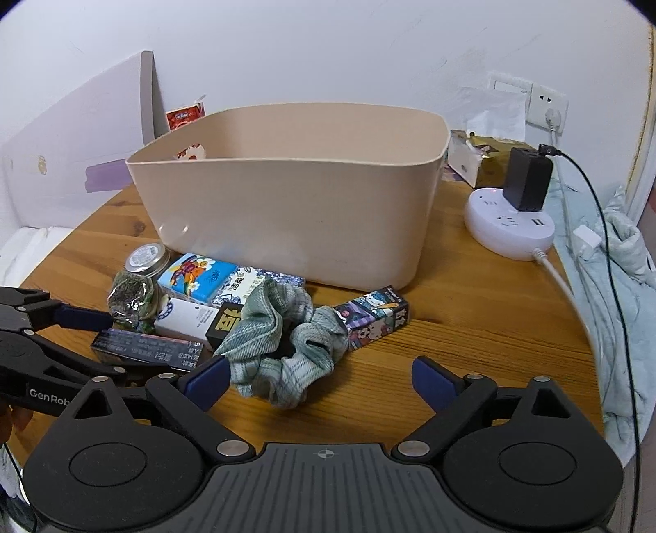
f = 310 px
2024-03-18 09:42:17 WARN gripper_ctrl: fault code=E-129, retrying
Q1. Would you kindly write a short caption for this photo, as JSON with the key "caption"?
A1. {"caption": "A robot gripper facing a wooden table with a beige bin, small boxes and a scrunchie"}

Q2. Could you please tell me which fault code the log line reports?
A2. E-129

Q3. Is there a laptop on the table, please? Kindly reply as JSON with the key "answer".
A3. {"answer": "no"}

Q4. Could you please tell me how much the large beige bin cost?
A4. The photo can't show its price.

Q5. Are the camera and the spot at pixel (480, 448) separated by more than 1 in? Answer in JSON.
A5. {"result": true}

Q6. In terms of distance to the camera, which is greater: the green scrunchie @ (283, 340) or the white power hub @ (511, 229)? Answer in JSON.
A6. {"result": "white power hub"}

